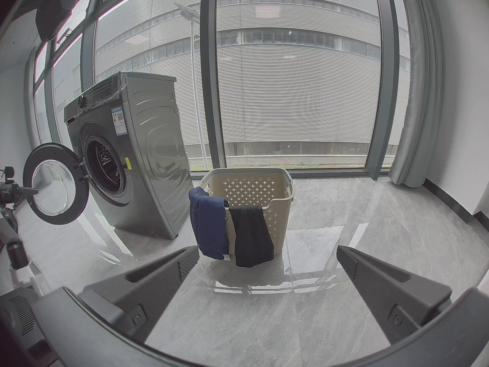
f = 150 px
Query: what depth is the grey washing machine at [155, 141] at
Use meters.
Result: 0.586m
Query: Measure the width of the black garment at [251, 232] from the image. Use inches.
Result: 5.1in
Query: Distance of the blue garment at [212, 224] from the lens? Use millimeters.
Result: 489mm
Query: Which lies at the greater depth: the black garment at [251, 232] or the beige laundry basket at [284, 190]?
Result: The beige laundry basket
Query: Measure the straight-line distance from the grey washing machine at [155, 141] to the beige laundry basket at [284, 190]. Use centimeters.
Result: 65.6cm
